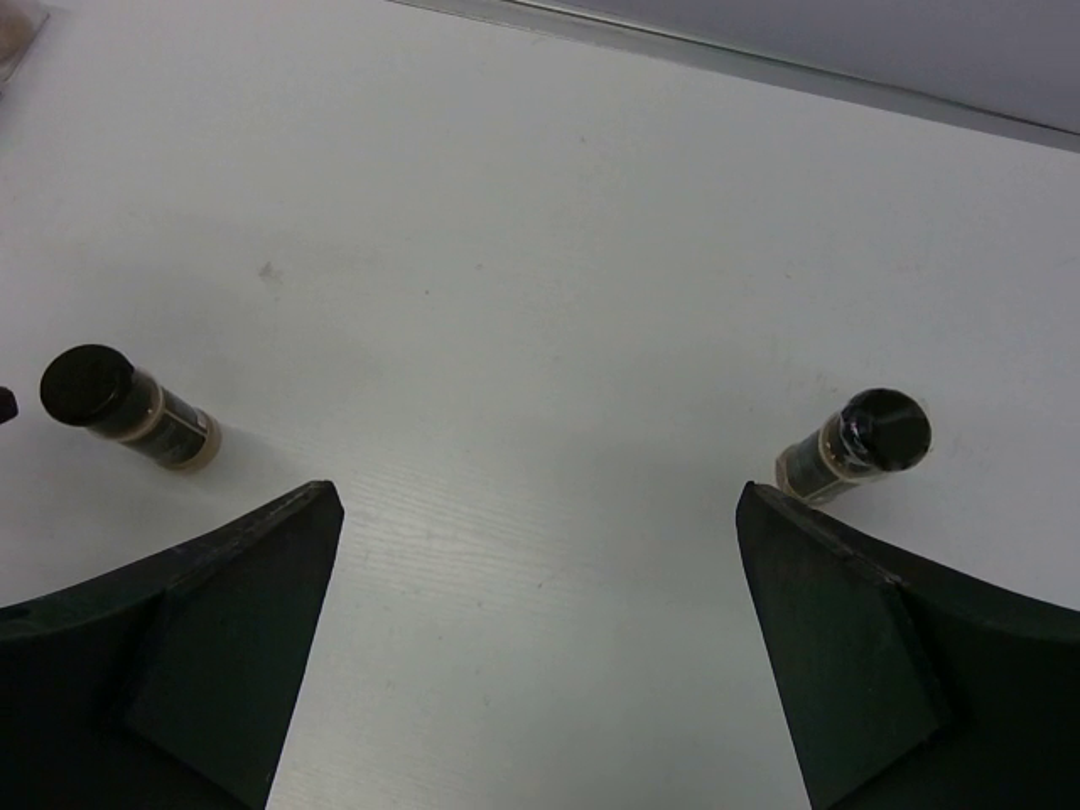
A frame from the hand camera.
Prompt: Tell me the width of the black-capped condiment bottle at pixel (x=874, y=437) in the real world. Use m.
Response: 0.036m.

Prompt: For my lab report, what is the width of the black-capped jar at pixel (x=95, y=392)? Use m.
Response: 0.036m.

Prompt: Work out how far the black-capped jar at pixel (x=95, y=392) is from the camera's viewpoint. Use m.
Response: 0.305m.

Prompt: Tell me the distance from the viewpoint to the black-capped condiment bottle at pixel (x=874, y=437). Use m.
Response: 0.304m.

